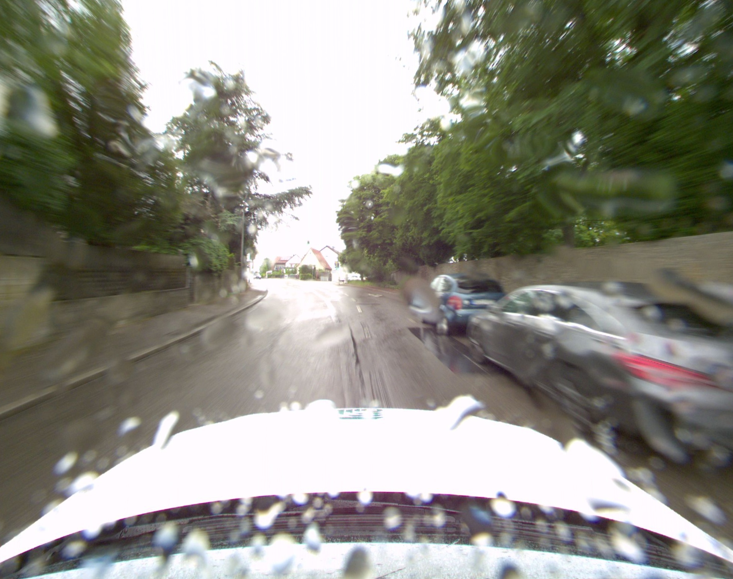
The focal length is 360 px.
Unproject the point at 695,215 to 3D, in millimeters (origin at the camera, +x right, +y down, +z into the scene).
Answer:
(6203, -1393, 7159)

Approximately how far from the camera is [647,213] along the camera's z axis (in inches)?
300

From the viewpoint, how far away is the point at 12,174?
5765 millimetres

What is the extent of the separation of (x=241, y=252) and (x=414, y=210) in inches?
644

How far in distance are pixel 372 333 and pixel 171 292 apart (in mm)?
8071

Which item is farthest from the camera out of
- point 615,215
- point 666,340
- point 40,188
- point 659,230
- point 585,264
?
point 585,264

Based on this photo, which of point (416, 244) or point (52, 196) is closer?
point (52, 196)

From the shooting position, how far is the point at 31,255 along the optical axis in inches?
259

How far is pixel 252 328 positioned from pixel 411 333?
15.1ft

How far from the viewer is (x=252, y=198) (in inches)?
1081

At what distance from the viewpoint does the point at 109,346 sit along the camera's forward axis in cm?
714

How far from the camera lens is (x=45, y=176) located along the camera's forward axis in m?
6.40

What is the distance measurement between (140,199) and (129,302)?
2960 millimetres

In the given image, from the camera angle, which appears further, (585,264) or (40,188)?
(585,264)

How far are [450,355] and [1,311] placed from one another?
29.0ft

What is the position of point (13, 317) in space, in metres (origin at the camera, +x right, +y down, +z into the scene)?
(-6.34, 0.50, 6.18)

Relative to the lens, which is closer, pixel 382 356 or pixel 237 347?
pixel 382 356

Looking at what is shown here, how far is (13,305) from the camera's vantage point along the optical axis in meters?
6.18

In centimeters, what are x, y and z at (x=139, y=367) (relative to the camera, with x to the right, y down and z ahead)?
(-392, 131, 609)

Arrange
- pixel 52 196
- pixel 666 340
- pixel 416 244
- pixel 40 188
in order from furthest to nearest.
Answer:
pixel 416 244, pixel 52 196, pixel 40 188, pixel 666 340

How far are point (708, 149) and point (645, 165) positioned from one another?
3.01 feet

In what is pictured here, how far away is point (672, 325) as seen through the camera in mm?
3072

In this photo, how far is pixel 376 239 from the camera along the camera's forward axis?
35688mm
